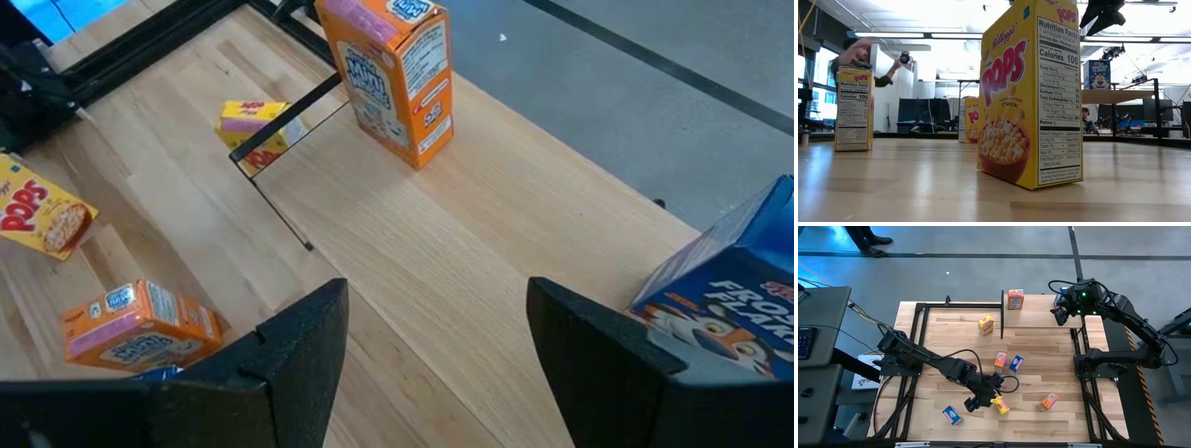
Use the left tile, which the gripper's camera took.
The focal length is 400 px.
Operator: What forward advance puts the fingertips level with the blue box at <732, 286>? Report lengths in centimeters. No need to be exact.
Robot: I'd say 5 cm.
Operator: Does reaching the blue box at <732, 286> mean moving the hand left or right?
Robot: Right!
